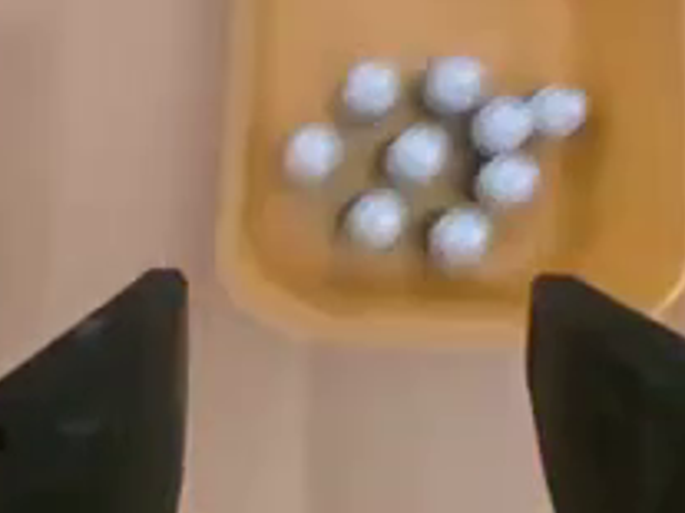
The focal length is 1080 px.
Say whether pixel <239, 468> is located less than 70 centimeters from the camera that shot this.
yes

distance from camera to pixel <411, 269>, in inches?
15.5

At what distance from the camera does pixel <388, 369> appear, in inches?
15.6

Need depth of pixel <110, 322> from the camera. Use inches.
3.6

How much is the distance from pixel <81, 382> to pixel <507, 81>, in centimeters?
34.0

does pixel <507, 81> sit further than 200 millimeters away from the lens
yes

